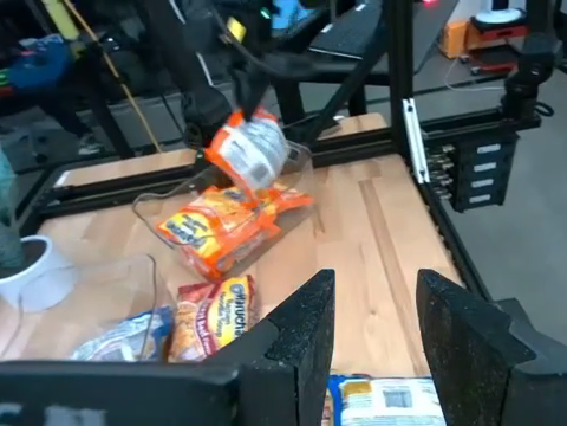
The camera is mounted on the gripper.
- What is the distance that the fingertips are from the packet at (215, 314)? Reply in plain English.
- Straight-line range from the fingertips to the packet at (215, 314): 0.426 m.
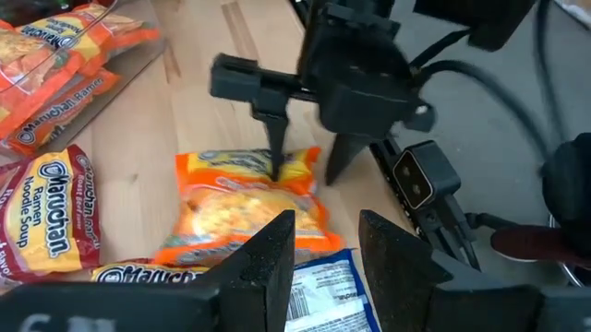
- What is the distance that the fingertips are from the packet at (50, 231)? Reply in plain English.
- Straight-line range from the fingertips to the packet at (50, 231): 0.265 m.
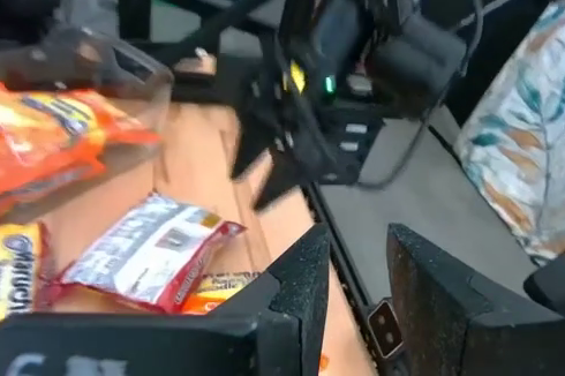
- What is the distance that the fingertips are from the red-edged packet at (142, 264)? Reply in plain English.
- Straight-line range from the fingertips to the red-edged packet at (142, 264): 0.280 m.
